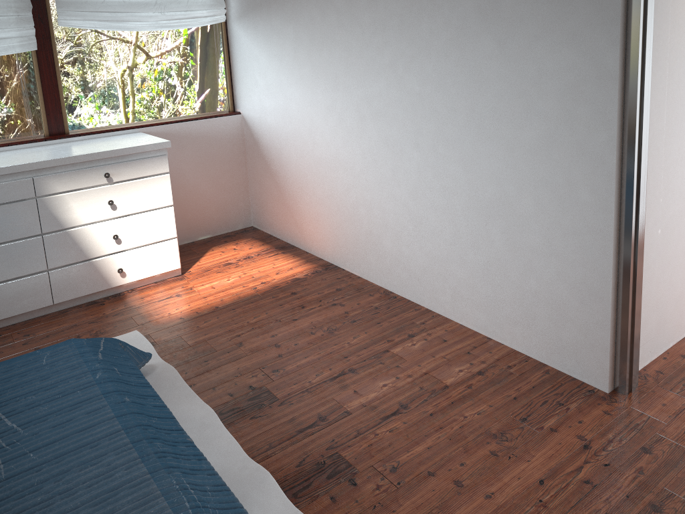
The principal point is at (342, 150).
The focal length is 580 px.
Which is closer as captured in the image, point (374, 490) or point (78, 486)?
point (78, 486)

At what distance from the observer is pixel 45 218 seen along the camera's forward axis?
3.22m

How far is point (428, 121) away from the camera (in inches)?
113

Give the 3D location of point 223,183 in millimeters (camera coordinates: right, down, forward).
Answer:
(-918, 246, 4486)

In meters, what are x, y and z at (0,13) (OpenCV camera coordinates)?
(-2.06, -0.83, 3.51)

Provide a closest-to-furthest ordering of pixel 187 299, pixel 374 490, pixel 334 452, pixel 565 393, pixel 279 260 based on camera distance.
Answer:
pixel 374 490 < pixel 334 452 < pixel 565 393 < pixel 187 299 < pixel 279 260

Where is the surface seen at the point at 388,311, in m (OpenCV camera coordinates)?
(0.25, 0.85, 3.11)

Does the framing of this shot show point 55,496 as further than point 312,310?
No

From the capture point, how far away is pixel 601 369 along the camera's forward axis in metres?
2.32

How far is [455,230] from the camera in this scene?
2855 mm

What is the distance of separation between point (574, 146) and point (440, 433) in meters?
1.19

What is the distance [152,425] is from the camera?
6.10 feet

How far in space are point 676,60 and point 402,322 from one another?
1.73 m

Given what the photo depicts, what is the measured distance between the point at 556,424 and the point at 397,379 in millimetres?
650

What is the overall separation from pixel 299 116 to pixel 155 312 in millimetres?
1485

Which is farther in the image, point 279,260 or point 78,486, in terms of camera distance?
point 279,260

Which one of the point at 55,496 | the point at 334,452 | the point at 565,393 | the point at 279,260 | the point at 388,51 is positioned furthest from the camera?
the point at 279,260

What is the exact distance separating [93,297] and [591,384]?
2.71 meters

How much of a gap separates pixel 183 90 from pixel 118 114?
50 cm

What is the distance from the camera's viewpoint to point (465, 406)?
7.50ft

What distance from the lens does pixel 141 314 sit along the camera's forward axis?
3248 mm

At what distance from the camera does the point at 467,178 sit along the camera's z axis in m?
2.73

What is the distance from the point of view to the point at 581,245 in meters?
2.30
